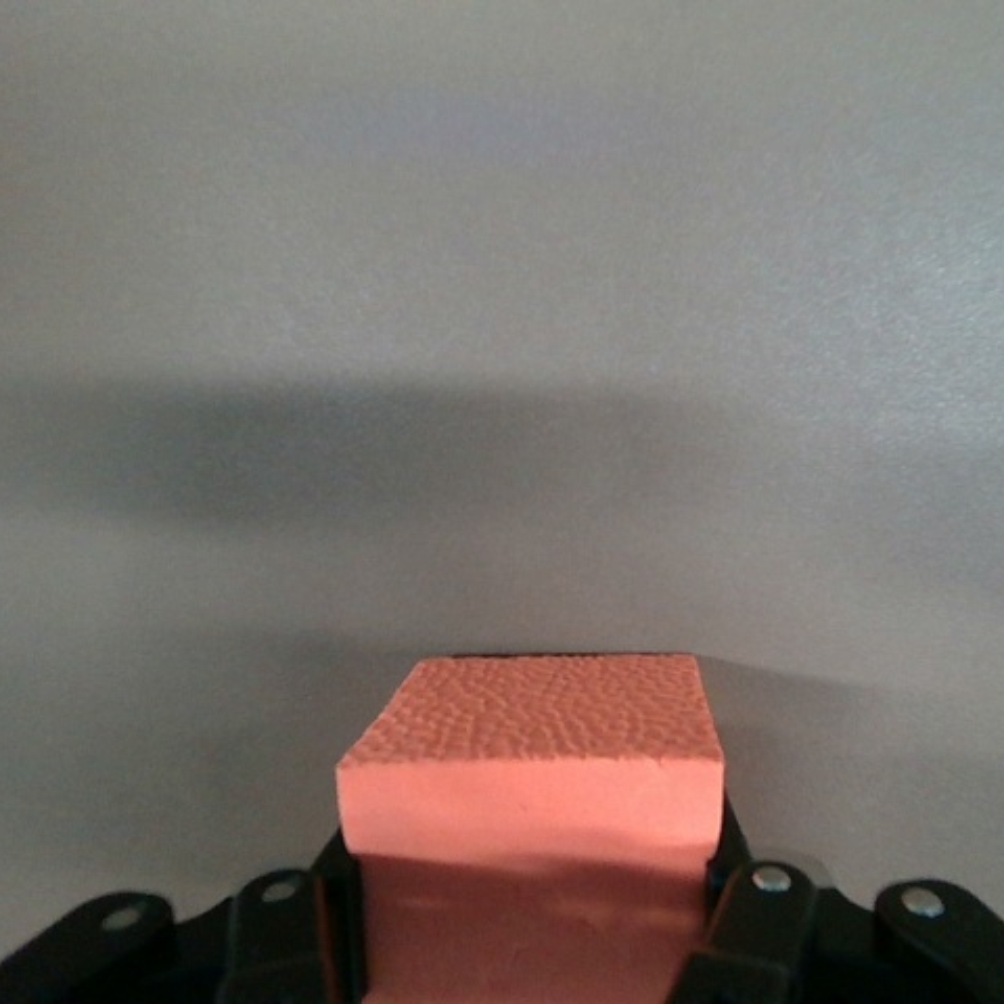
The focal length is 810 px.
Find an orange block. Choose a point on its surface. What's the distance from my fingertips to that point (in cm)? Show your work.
Where the fingertips would meet: at (548, 800), depth ≈ 16.4 cm
Orange block: at (528, 800), depth ≈ 11.7 cm
Ahead = object depth − fingertip depth = 11.7 − 16.4 = -4.7 cm
Right of the fingertips ≈ 0.0 cm
Down from the fingertips ≈ -1.7 cm
Distance = √(ahead² + right² + down²) = √((-4.7)² + 0.0² + (-1.7)²) = 5.0 cm
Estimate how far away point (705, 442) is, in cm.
16.8
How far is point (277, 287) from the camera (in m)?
0.17
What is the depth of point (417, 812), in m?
0.12
